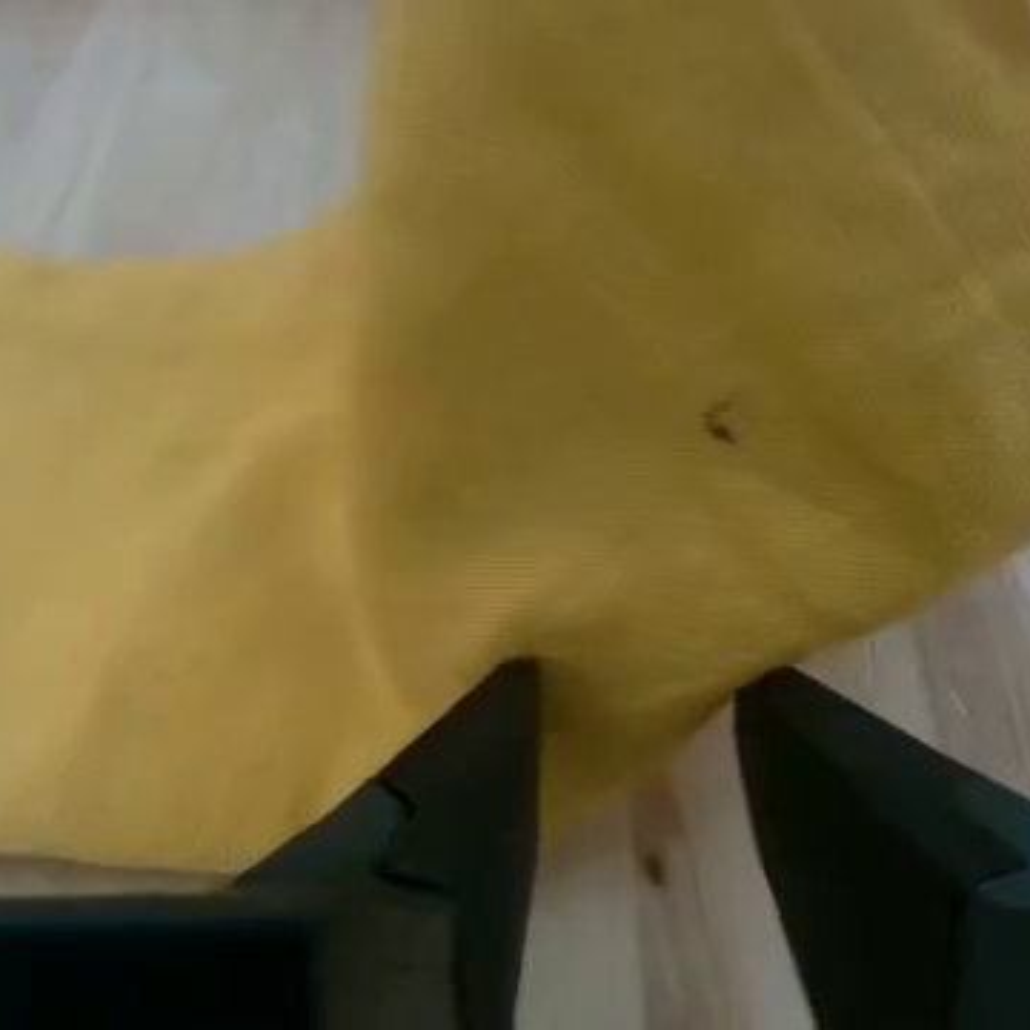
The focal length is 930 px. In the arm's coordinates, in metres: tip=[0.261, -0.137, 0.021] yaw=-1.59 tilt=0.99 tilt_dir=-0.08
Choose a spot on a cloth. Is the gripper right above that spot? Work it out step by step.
Cloth: at (722, 333)
Spot straight below the gripper: (628, 688)
Gap right in the image ≈ 0.004 m
Gap up in the image ≈ 0.017 m
Image right, in the arm's axes = (cos(yaw), sin(yaw)) = (cos(-1.59), sin(-1.59)) = (-0.019, -1.000)
Image up, in the arm's axes = (-sin(yaw), cos(yaw)) = (1.000, -0.019)
Move = gap right × image right + gap up × image up = 0.004 × (-0.019, -1.000) + 0.017 × (1.000, -0.019) = (0.017, -0.004) m
Goal = tip + move = (0.261, -0.137) + (0.017, -0.004) = (0.278, -0.141) m
Distance to move = √(0.017² + (-0.004)²) = 0.017 m
Lined up (within 0.02 m)? 0.017 < 0.02, so yes
